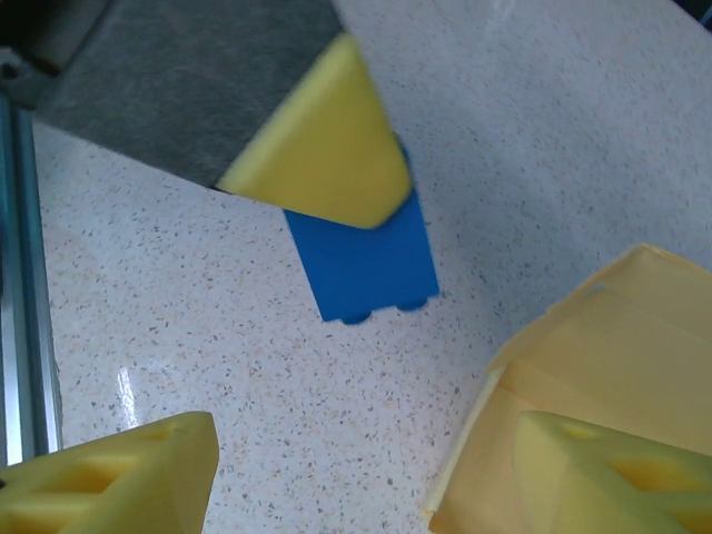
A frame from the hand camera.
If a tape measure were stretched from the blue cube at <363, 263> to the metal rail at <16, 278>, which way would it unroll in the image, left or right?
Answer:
Left
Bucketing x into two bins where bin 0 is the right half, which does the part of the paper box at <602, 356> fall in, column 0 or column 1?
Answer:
Column 0
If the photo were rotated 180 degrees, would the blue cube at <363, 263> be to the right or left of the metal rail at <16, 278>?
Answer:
Left
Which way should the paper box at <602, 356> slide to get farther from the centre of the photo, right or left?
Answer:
Right
